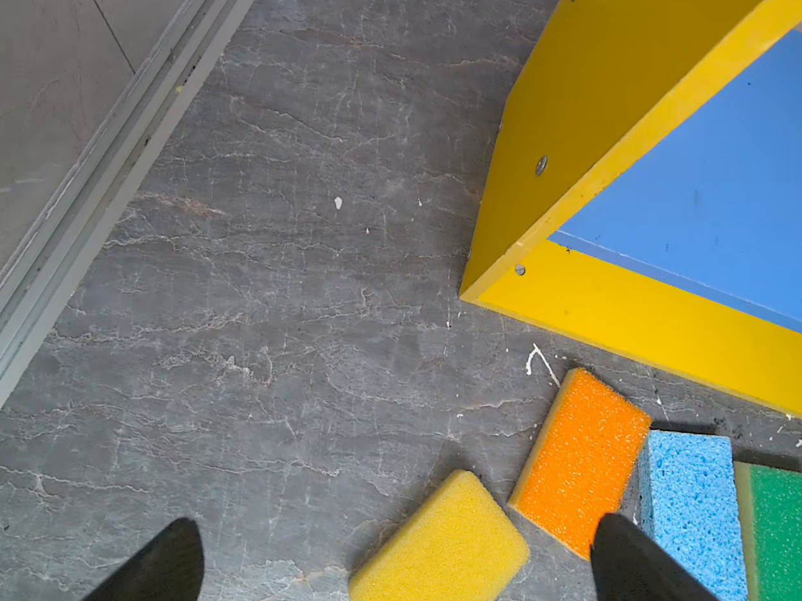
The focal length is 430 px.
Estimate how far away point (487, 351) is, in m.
0.358
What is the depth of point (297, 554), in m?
0.301
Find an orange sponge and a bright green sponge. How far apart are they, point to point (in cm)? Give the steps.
Orange sponge: at (595, 430), depth ~ 33.5 cm
Bright green sponge: at (783, 500), depth ~ 34.3 cm
Offset across the image ~ 16.3 cm
Depth offset = 34.3 - 33.5 = 0.8 cm
Distance = sqrt(offset across the image**2 + depth offset**2) = sqrt(16.3**2 + 0.8**2) = 16.3 cm
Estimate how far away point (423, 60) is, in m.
0.419
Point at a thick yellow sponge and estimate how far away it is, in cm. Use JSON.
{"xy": [454, 556], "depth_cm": 29.2}
